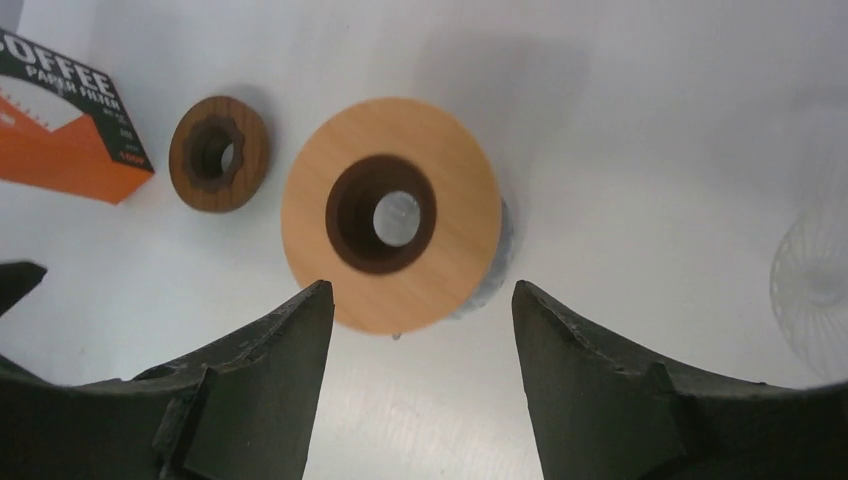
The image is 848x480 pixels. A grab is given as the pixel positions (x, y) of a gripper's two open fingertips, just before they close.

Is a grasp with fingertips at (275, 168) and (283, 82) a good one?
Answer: No

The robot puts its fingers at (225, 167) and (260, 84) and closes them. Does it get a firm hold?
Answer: Yes

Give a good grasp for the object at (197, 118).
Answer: [[203, 226], [230, 149]]

